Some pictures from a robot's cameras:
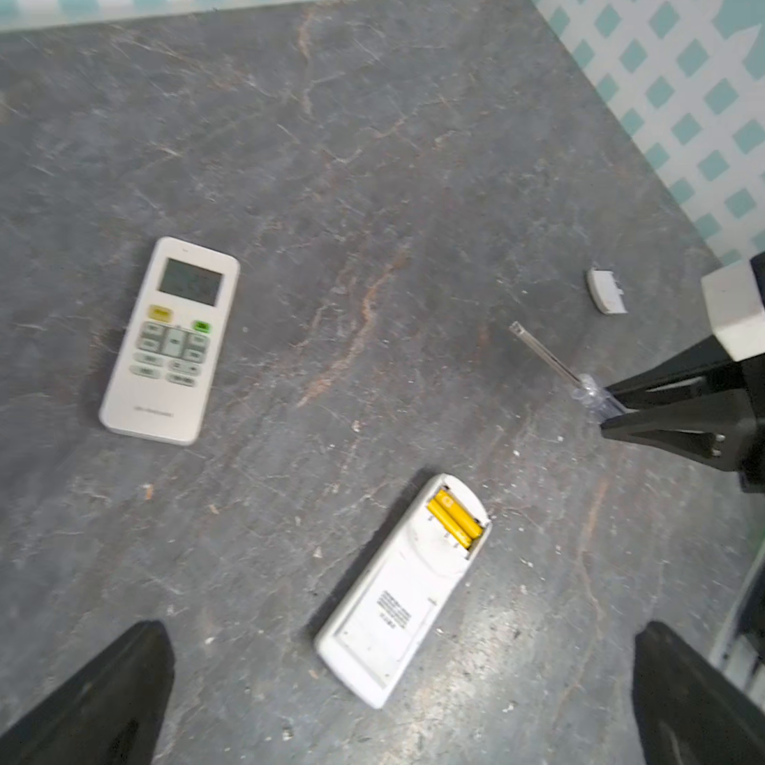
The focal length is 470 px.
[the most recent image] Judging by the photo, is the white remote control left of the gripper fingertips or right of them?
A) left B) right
A
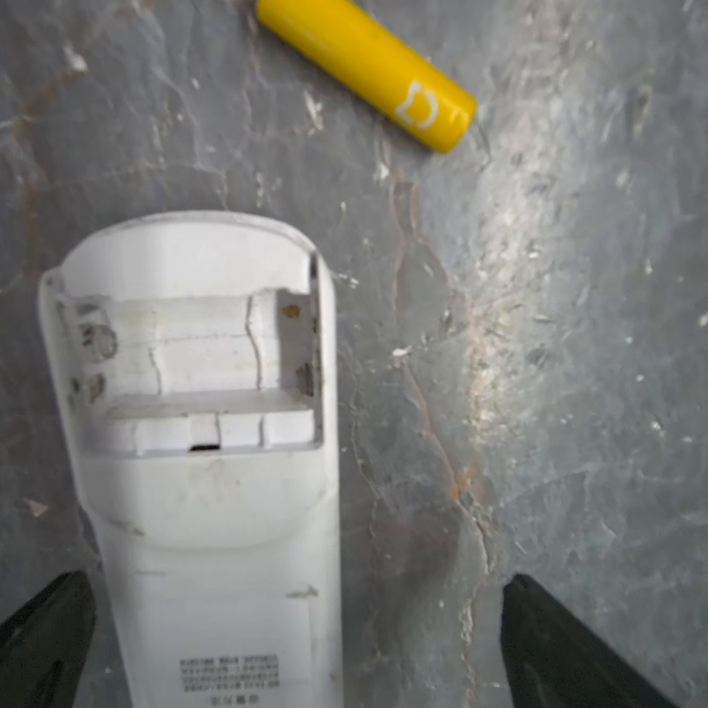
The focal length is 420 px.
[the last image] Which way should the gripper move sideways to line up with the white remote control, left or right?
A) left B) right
A
